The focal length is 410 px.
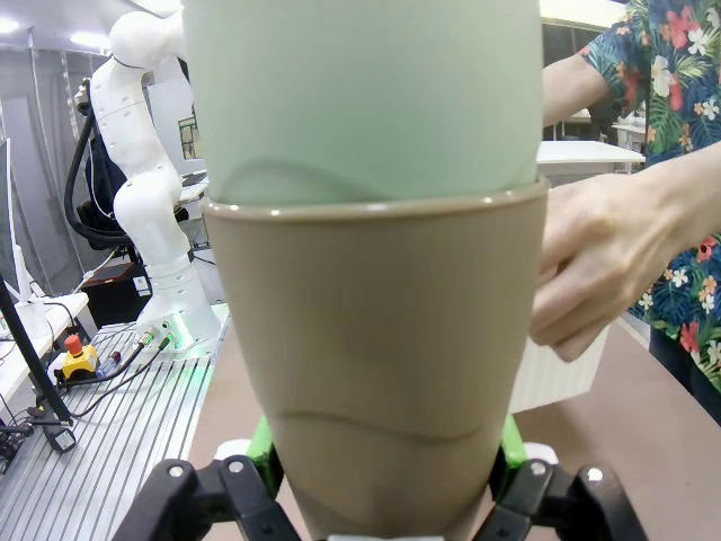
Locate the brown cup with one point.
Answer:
(376, 349)

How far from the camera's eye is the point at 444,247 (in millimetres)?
61

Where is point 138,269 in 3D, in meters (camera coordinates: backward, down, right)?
(-2.270, -0.084, -1.408)

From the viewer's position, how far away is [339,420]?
0.257ft

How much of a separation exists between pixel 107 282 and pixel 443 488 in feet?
8.222

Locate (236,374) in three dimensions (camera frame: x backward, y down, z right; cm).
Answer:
(-53.5, 12.8, -17.6)

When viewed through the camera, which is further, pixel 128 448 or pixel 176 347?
pixel 176 347

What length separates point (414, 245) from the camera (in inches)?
2.38

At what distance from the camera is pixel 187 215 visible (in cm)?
260.0

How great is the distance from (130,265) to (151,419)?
2044 millimetres

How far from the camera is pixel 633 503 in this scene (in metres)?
0.271

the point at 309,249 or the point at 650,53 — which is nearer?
the point at 309,249

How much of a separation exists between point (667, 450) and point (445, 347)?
419mm

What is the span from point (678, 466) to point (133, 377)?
942mm

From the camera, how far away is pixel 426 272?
0.205 ft

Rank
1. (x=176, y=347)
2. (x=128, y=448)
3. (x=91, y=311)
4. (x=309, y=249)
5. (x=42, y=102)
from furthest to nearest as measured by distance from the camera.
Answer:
(x=42, y=102), (x=91, y=311), (x=176, y=347), (x=128, y=448), (x=309, y=249)

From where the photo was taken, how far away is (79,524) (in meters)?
0.430

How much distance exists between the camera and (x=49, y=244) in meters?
3.424
